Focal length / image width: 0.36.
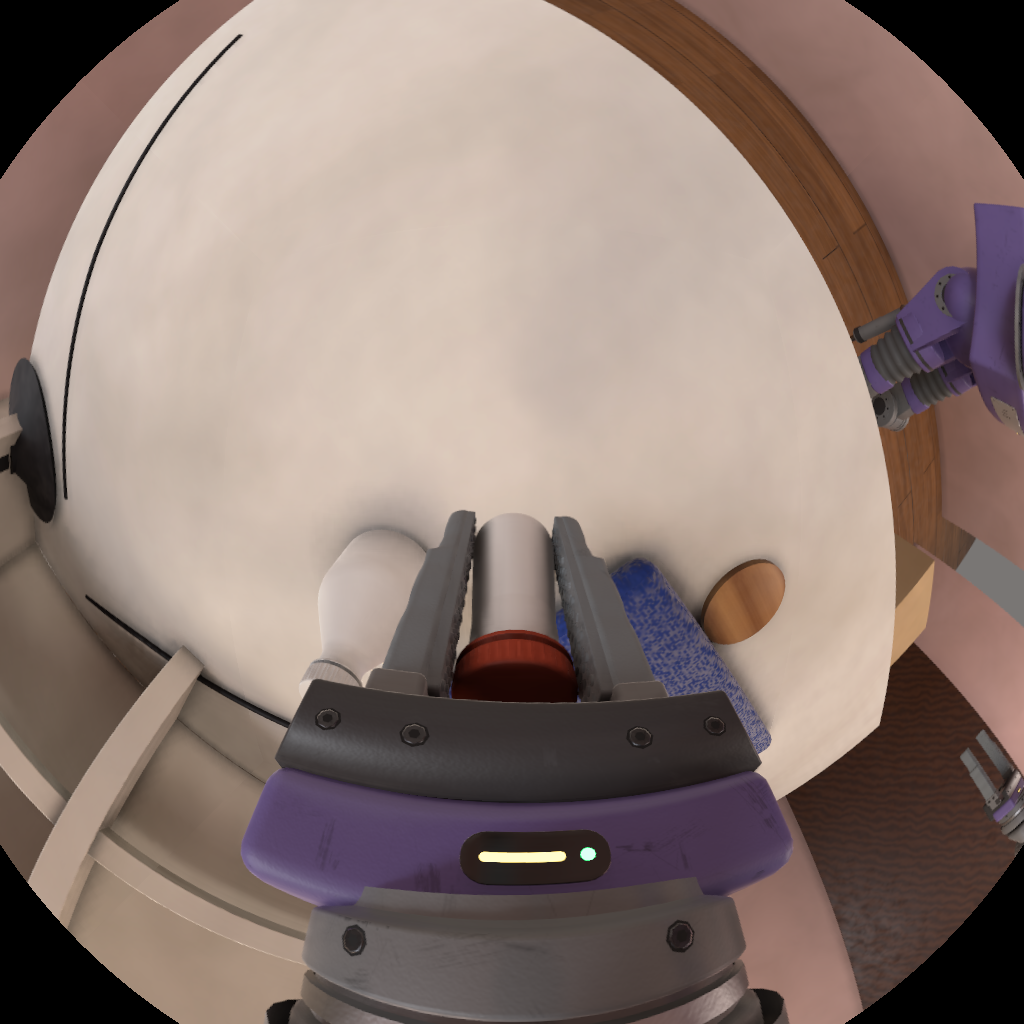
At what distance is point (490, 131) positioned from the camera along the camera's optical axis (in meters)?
0.161

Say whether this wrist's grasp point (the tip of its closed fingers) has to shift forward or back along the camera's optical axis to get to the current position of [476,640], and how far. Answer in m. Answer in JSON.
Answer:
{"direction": "back", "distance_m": 0.076}

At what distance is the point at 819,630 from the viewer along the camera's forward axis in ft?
1.114

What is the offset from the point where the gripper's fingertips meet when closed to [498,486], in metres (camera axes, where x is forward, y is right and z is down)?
(0.098, -0.011, -0.027)

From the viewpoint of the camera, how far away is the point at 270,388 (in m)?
0.232

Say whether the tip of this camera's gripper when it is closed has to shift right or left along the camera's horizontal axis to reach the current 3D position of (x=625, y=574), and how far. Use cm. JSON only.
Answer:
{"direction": "right", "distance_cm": 8.6}

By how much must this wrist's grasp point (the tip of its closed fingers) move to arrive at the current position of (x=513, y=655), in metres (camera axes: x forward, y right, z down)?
(-0.085, 0.000, 0.026)

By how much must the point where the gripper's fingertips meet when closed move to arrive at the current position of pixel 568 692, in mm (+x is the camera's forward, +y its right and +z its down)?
(-82, 14, 38)

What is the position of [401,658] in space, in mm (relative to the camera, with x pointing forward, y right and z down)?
(78, -26, 34)

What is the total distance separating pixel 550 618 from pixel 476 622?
2.3cm

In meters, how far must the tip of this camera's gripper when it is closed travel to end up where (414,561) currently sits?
0.118

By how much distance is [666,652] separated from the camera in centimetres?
28.8

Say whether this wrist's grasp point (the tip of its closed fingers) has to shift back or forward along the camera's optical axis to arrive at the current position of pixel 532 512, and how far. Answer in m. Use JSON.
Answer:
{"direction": "forward", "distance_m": 0.106}

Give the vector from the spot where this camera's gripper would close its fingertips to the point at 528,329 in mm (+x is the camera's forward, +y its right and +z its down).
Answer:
(55, 10, -129)

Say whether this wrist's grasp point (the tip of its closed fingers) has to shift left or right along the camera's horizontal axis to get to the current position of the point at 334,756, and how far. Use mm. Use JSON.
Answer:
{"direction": "left", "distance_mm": 28}

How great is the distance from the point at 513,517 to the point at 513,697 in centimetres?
8.3

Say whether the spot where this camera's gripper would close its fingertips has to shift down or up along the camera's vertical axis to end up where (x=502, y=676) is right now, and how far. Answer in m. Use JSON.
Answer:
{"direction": "down", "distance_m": 0.032}

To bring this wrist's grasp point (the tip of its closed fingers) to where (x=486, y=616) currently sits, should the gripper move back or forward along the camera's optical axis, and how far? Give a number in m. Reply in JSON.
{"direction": "back", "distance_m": 0.063}

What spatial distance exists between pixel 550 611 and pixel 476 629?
0.080 feet

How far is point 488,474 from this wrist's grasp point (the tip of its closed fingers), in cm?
10.2
